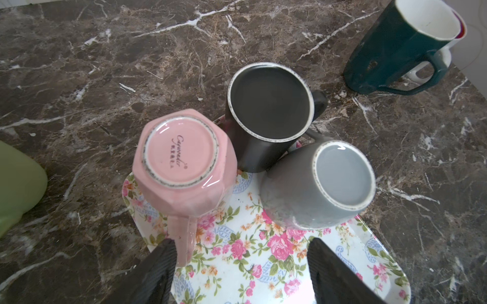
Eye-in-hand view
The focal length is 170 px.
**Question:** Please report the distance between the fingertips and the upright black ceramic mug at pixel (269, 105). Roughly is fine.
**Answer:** 11 cm.

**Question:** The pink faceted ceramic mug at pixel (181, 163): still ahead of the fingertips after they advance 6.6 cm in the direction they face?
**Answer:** Nope.

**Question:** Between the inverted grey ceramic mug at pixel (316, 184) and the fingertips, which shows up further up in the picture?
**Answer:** The inverted grey ceramic mug at pixel (316, 184).

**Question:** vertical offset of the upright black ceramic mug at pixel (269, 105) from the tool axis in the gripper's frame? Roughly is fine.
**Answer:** 5 cm up.

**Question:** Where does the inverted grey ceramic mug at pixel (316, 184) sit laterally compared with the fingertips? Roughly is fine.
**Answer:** 6 cm right.

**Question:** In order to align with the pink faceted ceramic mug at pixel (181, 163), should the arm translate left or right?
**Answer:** Left.

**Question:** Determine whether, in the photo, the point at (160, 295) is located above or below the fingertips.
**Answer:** Below.

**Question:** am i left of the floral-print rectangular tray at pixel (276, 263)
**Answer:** Yep.

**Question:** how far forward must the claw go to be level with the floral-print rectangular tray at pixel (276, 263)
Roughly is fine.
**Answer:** 6 cm.

